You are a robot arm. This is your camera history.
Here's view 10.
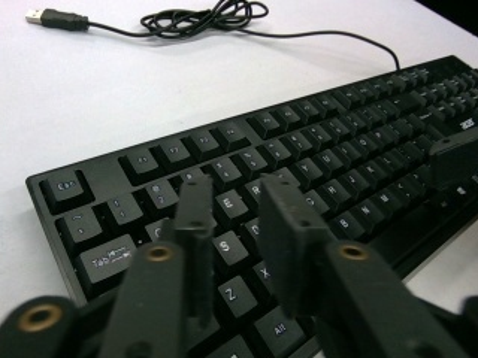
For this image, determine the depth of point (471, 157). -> 17.8 cm
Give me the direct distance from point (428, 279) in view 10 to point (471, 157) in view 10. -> 7.2 cm
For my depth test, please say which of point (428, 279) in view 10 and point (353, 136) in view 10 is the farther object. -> Point (353, 136) in view 10
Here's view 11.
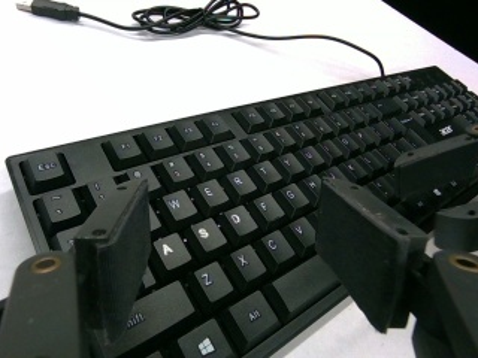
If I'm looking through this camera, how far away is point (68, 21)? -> 24.9 cm
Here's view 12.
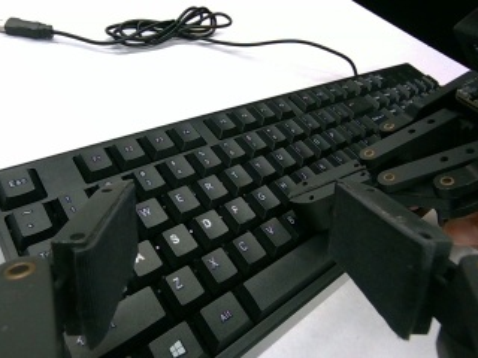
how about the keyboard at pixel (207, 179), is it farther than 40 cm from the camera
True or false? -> False
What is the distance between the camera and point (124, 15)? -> 31.8 cm
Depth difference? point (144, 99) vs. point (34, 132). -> 5.2 cm
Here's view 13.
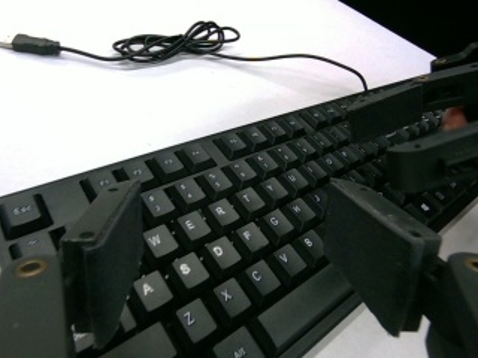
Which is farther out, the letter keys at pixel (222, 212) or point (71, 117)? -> Point (71, 117)
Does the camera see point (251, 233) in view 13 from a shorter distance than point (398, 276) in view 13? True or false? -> False
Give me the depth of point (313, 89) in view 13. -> 33.7 cm
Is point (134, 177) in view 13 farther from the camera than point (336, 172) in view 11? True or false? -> False
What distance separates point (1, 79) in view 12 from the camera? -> 21.0 cm
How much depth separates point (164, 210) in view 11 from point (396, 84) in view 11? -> 16.5 cm
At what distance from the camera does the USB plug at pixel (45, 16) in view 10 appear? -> 24.0 cm
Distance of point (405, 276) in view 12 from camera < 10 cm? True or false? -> True
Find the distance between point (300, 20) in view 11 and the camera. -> 40.1 cm
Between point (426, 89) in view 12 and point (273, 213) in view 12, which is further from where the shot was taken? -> Point (426, 89) in view 12
